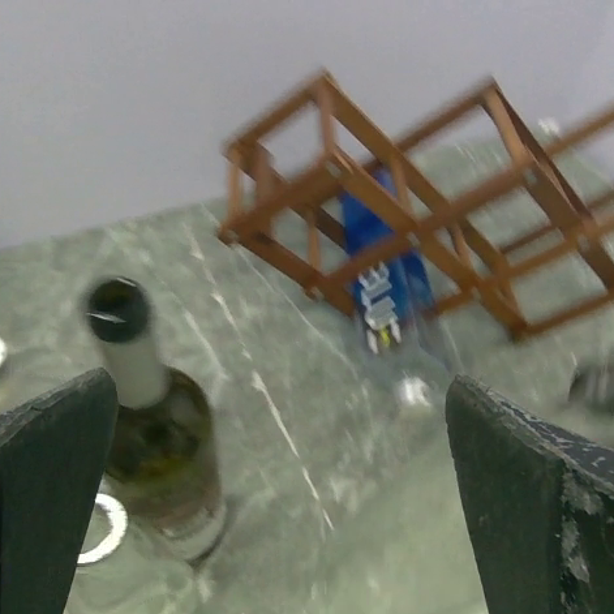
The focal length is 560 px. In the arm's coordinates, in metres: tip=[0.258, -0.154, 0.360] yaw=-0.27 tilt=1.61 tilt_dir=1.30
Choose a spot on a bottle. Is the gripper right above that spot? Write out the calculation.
Bottle: pixel (163, 468)
Going straight down, the gripper lands: below the image
Gap right in the image ≈ -0.058 m
Gap up in the image ≈ 0.056 m
Image right, in the arm's axes = (cos(yaw), sin(yaw)) = (cos(-0.27), sin(-0.27)) = (0.964, -0.267)
Image up, in the arm's axes = (-sin(yaw), cos(yaw)) = (0.267, 0.964)
Move = gap right × image right + gap up × image up = -0.058 × (0.964, -0.267) + 0.056 × (0.267, 0.964) = (-0.041, 0.069) m
Target = tip + move = (0.258, -0.154) + (-0.041, 0.069) = (0.217, -0.085) m
Length of the move = √((-0.041)² + 0.069²) = 0.080 m
Lined up (within 0.02 m)? 0.080 ≥ 0.02, so no
